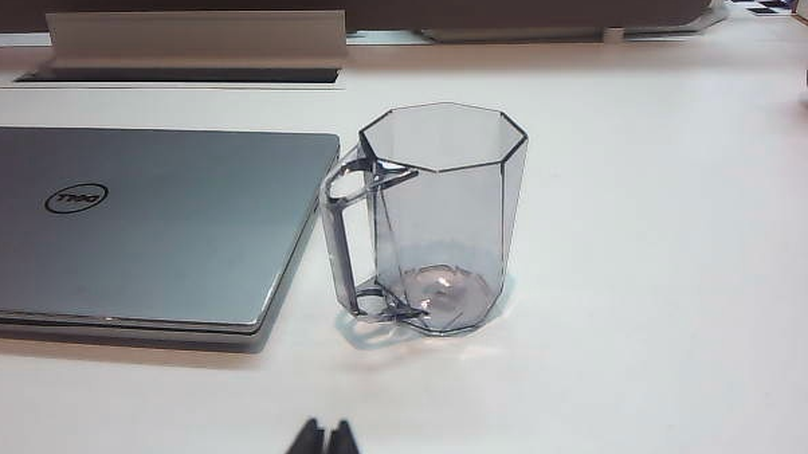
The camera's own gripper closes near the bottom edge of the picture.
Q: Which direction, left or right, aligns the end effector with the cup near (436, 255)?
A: right
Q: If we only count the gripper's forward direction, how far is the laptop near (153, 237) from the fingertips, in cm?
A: 24.6
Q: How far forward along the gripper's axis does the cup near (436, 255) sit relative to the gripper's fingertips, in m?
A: 0.181
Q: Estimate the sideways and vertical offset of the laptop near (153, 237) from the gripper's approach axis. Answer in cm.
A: left: 13.9 / down: 13.0
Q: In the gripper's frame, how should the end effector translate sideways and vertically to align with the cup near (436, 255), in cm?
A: right: 3.0 / down: 9.5
